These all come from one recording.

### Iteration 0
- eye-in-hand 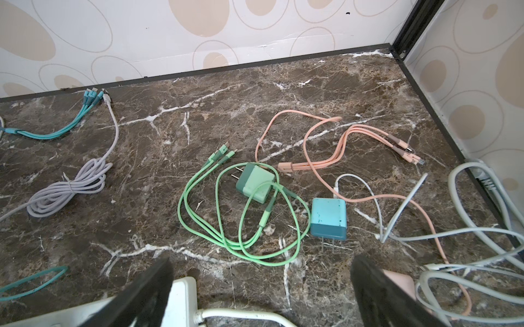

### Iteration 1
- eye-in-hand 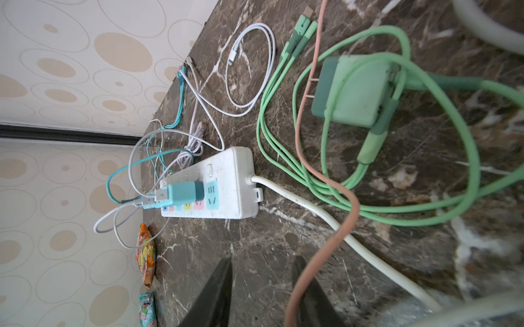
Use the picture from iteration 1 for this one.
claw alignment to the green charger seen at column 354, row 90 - right 2 in, then up 3 in
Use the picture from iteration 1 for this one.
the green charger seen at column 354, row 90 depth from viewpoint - 5 in
